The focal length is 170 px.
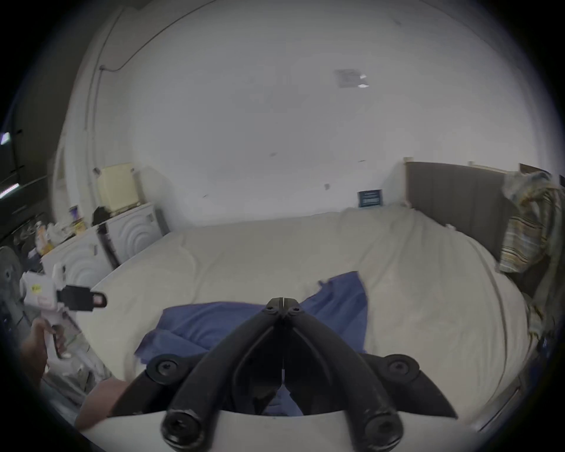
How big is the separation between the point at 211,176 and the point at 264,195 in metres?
0.485

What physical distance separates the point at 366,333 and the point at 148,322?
2.103ft

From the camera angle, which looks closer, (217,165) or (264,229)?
(264,229)

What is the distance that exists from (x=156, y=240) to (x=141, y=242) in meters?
0.181

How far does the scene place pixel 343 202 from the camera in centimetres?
114.6

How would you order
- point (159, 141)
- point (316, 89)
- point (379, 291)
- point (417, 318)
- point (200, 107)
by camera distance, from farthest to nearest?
point (159, 141) → point (200, 107) → point (316, 89) → point (379, 291) → point (417, 318)

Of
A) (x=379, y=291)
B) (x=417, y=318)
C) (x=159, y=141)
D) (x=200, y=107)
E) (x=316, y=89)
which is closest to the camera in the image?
(x=417, y=318)

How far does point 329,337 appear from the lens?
64mm

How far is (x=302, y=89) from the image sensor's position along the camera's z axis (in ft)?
3.004

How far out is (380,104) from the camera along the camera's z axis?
2.783 ft

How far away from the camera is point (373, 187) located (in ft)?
3.512

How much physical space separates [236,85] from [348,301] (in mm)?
1503

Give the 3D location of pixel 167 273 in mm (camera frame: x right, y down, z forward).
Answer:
(-551, 225, 662)

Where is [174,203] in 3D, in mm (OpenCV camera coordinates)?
(-1058, -227, 1417)

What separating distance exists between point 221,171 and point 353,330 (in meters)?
1.309

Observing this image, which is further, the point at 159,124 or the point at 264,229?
the point at 159,124

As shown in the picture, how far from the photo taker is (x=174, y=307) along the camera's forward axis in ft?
1.452

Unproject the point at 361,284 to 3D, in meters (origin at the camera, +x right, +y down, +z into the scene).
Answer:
(0.230, 0.169, 0.431)

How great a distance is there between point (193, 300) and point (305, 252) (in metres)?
0.468

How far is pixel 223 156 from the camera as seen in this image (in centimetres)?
118.4

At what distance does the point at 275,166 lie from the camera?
3.765ft

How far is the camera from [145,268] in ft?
2.382
